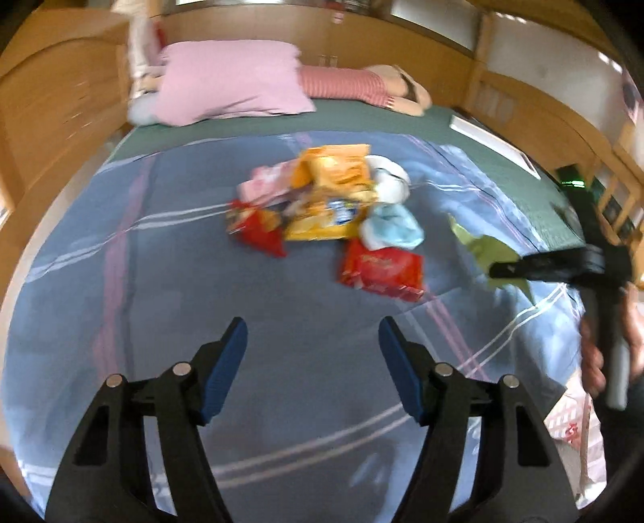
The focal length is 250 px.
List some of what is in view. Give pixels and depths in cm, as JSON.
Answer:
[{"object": "red wrapper", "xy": [260, 231], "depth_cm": 27.1}, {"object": "pink pillow", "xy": [230, 87], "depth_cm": 57.3}, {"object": "blue striped blanket", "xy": [169, 306], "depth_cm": 22.3}, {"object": "green wrapper", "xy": [481, 252], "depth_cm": 25.2}, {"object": "red packet", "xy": [382, 270], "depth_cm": 26.0}, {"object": "pink wrapper", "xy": [268, 183], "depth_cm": 31.4}]

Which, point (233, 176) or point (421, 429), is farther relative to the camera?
point (233, 176)

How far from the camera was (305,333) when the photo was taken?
0.225 meters

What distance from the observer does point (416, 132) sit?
69.5 cm

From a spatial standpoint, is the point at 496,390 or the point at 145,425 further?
the point at 145,425

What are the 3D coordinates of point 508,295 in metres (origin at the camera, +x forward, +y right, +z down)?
(0.275, 0.287, 0.053)

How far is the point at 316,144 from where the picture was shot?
0.509m

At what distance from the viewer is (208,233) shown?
0.295 meters

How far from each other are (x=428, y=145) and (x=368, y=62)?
0.877 m

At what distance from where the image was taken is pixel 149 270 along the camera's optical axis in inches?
9.72

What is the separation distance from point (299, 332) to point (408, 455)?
0.158 m

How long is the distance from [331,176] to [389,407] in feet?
0.833

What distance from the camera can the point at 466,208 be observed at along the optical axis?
394mm

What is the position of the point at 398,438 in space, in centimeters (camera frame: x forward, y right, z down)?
(16.3, 7.5, 15.6)

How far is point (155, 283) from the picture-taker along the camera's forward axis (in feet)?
0.777

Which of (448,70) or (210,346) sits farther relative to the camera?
(448,70)

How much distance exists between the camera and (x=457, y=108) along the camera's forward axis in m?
1.300

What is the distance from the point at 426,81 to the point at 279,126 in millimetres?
1282
